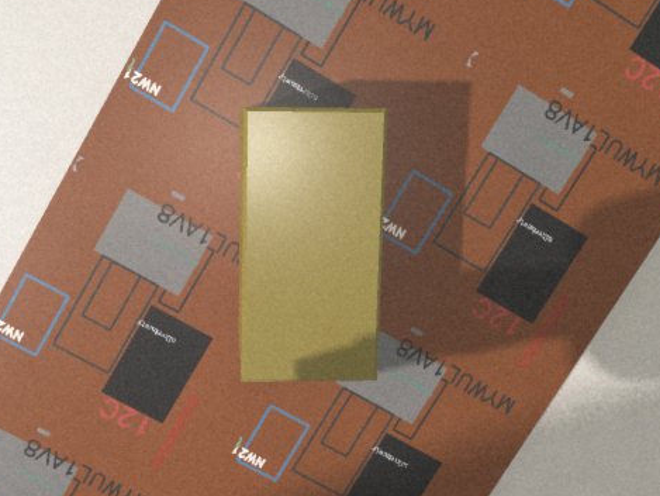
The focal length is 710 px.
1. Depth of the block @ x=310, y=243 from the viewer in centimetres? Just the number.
14.8
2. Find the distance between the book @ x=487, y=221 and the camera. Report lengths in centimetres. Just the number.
19.2
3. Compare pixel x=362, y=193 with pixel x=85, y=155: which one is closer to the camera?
pixel x=362, y=193
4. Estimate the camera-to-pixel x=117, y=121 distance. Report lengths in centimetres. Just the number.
17.3
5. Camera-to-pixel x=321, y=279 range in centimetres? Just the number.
15.0
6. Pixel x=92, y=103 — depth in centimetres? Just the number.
18.0
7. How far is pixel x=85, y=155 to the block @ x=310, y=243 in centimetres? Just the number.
6.7
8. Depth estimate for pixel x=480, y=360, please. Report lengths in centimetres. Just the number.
19.9
